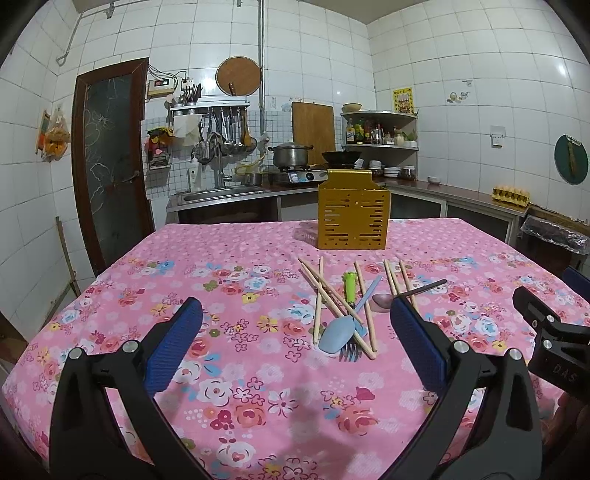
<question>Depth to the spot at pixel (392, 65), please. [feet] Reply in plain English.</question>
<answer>The camera sees the spot at pixel (392, 65) at a depth of 6 feet.</answer>
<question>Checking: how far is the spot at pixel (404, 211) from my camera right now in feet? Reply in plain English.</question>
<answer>Measured from the camera, the spot at pixel (404, 211) is 5 feet away.</answer>
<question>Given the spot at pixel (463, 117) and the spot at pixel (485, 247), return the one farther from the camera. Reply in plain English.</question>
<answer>Between the spot at pixel (463, 117) and the spot at pixel (485, 247), the greater distance from the camera belongs to the spot at pixel (463, 117).</answer>
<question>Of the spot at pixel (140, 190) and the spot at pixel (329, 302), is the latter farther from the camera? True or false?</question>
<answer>False</answer>
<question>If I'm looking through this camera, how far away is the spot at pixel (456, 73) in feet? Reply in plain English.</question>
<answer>The camera sees the spot at pixel (456, 73) at a depth of 4 feet.</answer>
